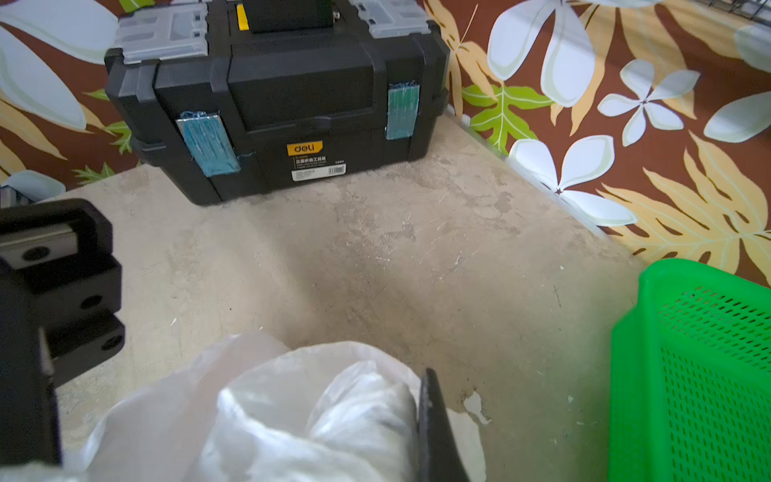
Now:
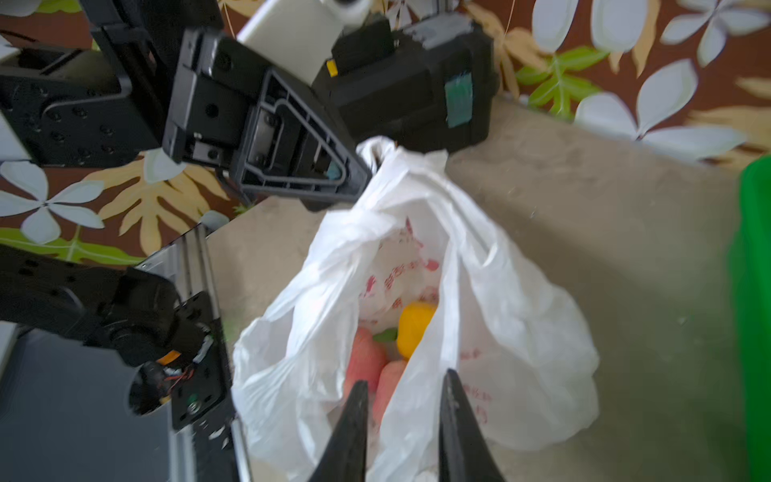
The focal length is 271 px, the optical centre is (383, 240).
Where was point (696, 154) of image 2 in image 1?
[598, 220]
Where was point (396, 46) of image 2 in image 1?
[336, 19]
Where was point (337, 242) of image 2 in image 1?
moved
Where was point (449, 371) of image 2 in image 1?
moved
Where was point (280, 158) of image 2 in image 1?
moved
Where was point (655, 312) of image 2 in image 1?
[551, 389]
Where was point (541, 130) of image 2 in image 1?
[478, 161]
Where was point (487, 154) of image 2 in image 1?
[422, 175]
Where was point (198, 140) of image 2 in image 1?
moved
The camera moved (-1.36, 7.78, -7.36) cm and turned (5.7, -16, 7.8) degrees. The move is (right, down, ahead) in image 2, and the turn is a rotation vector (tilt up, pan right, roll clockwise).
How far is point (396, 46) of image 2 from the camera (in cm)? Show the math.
Same point in image 1: (336, 19)
Lens distortion: small, but non-square pixels can throw off triangulation
Depth by eye ≈ 46.4 cm
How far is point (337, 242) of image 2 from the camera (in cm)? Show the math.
Same point in image 1: it moved, so can't triangulate
Depth by eye ≈ 11.1 cm
